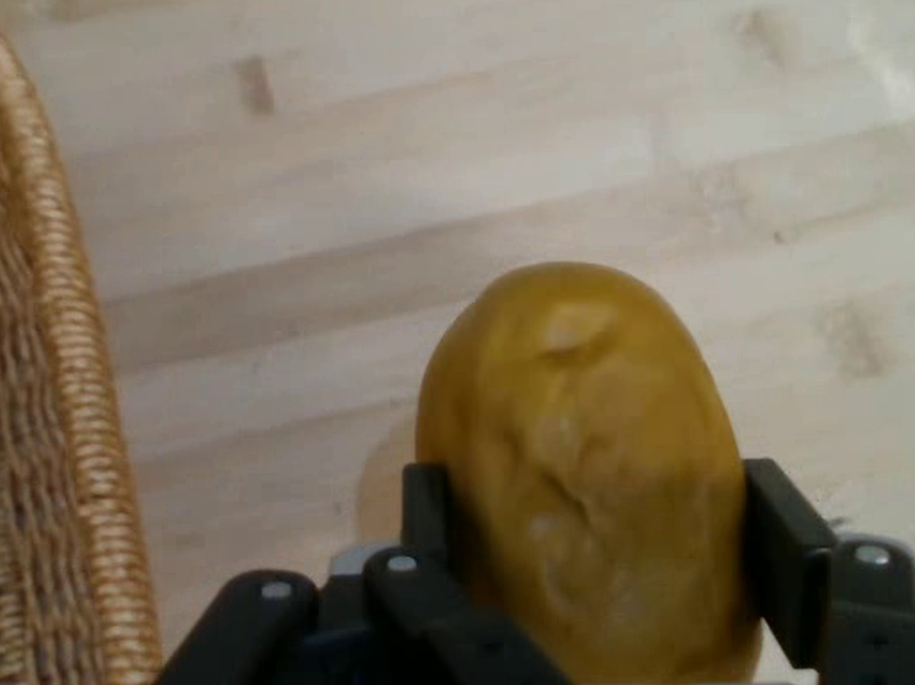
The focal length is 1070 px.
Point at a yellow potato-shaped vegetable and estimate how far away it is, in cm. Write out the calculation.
Pixel: (574, 419)
Edge pixels: (453, 492), (740, 462)
Size in the image = sqrt((740 - 453)^2 + (492 - 462)^2) = 289 px
Real size ≈ 4.6 cm
Distance = focal length * real size / size in the image = 1070 * 4.6 / 289 = 17.0 cm
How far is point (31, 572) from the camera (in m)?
0.268
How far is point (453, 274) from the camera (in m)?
0.305
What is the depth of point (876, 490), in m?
0.278
